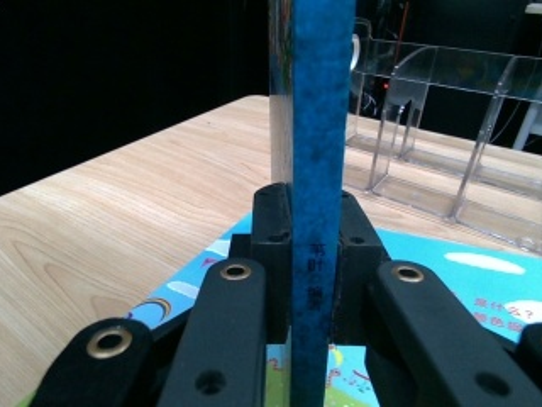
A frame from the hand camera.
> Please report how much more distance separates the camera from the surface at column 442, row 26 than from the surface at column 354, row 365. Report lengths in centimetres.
147 cm.
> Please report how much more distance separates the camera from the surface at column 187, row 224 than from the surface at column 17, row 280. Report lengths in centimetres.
6 cm.
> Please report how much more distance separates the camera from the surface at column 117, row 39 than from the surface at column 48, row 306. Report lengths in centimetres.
78 cm.
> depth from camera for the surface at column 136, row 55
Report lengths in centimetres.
109 cm.
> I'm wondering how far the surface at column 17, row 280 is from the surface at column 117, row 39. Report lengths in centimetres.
95 cm.
